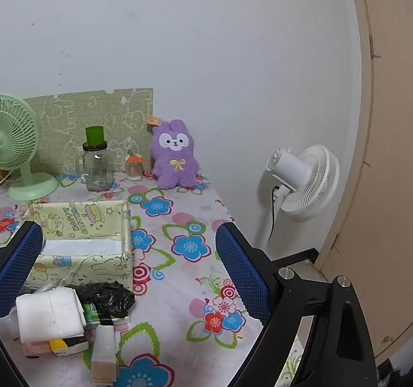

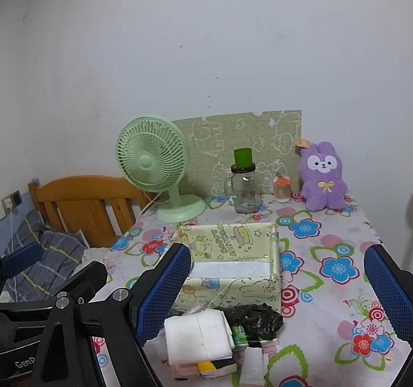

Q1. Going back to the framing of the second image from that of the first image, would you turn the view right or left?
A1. left

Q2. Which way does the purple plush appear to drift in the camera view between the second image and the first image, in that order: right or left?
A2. left

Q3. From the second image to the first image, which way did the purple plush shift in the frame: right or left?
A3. left

